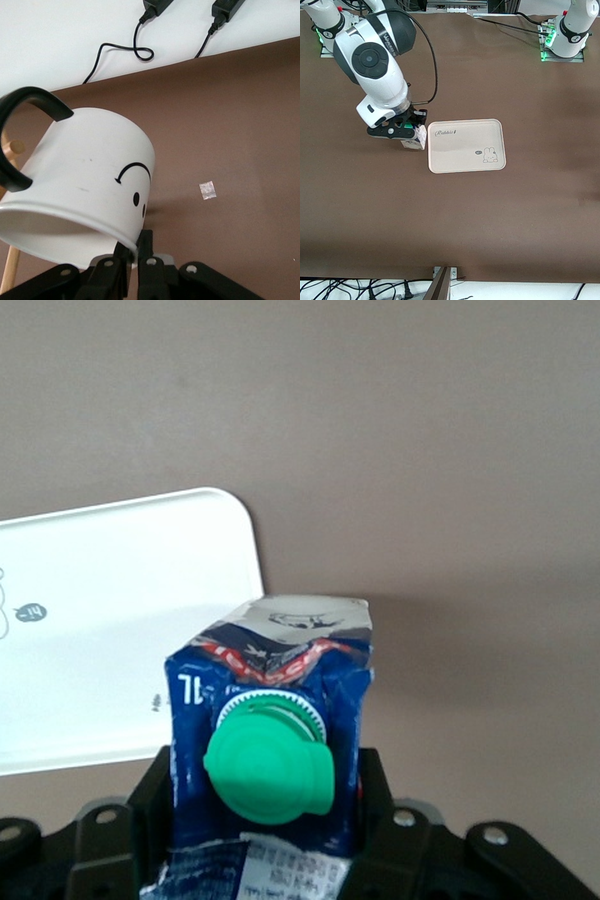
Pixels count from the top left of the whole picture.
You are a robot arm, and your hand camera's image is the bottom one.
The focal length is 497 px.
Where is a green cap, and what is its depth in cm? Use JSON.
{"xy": [270, 770], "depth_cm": 12.1}
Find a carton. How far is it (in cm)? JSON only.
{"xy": [273, 734], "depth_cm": 12.0}
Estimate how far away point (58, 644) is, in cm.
42.7
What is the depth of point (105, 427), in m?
0.389
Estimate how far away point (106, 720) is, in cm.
44.1
